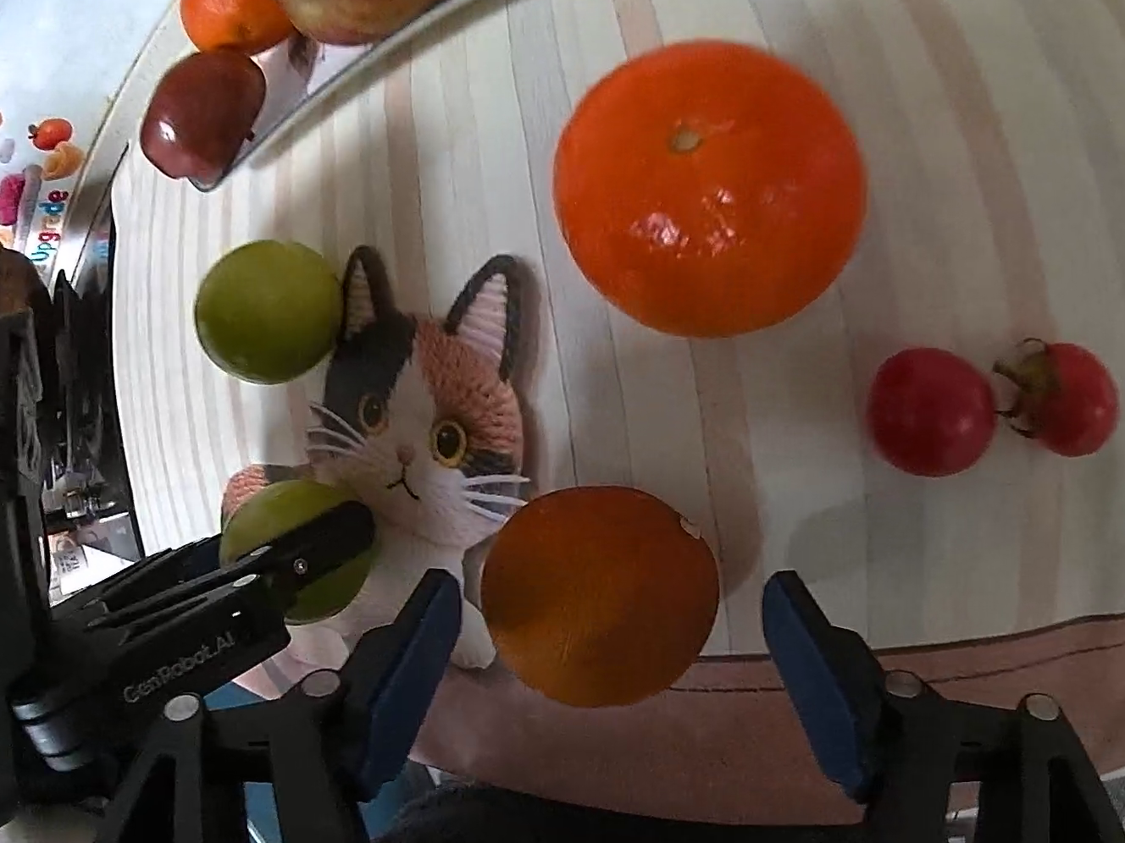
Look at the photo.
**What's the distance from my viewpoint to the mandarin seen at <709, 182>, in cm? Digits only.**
7.8

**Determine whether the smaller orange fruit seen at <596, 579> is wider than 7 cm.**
nope

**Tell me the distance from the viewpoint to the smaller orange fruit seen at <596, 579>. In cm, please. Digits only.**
10.2

